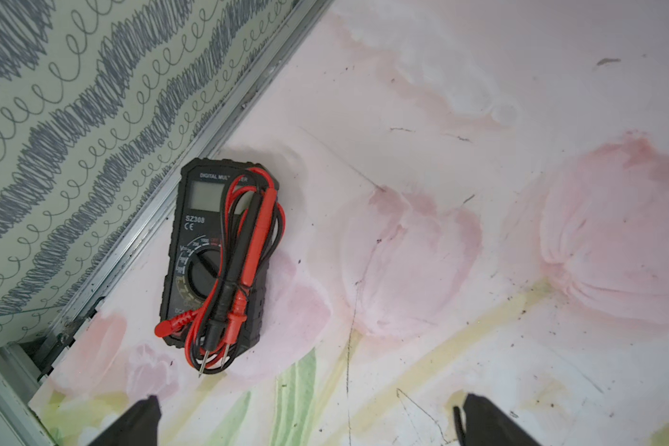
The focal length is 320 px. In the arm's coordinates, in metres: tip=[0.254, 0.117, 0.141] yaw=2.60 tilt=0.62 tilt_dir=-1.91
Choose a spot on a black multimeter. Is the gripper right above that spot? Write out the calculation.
Black multimeter: pixel (208, 175)
Where the gripper would land: (338, 340)
Offset right in the image ~ -0.083 m
Offset up in the image ~ 0.104 m
Image right, in the arm's axes = (cos(yaw), sin(yaw)) = (cos(2.60), sin(2.60)) = (-0.857, 0.516)
Image up, in the arm's axes = (-sin(yaw), cos(yaw)) = (-0.516, -0.857)
Move = offset right * image right + offset up * image up = -0.083 * (-0.857, 0.516) + 0.104 * (-0.516, -0.857) = (0.017, -0.132) m
Goal = tip + move = (0.254, 0.117) + (0.017, -0.132) = (0.271, -0.015) m
Length of the move = sqrt(0.017**2 + (-0.132)**2) = 0.133 m
Lined up (within 0.02 m)? 0.133 >= 0.02, so no
